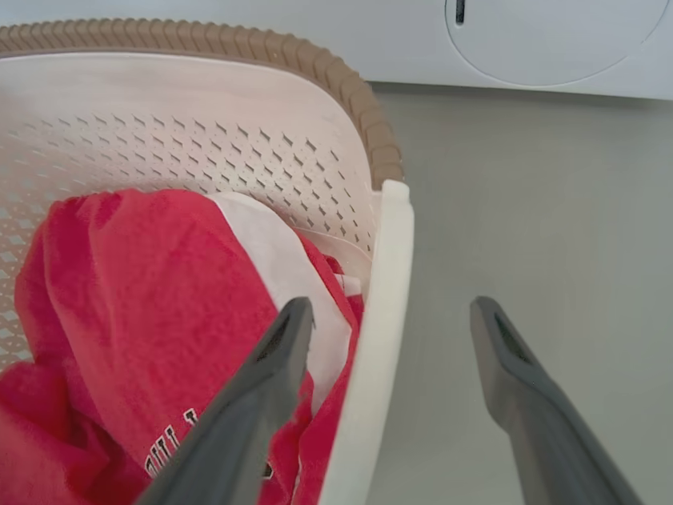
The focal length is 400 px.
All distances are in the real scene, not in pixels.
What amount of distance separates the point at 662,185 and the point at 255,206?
0.264 m

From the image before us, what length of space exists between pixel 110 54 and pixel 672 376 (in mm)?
329

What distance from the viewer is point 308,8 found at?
21.0 centimetres

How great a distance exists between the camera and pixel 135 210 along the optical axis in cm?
23.9

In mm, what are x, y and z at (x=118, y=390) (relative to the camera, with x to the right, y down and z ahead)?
(-112, 72, 217)

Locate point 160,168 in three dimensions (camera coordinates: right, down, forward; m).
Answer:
(-0.099, -0.048, 0.234)

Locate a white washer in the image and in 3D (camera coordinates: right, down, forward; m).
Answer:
(562, 18), at (0.108, -0.112, 0.173)

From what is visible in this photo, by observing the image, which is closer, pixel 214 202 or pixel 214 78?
pixel 214 78

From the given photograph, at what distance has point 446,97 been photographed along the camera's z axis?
280mm

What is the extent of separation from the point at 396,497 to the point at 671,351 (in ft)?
0.614

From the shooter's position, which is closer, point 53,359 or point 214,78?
point 214,78

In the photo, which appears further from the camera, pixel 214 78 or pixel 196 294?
pixel 196 294

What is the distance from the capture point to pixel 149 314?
0.225 metres

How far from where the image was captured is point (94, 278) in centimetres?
23.6

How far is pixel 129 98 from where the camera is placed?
18.7 centimetres

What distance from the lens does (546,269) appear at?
9.64 inches

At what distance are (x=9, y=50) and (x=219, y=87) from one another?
0.299 feet

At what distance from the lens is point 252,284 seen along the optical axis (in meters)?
0.223
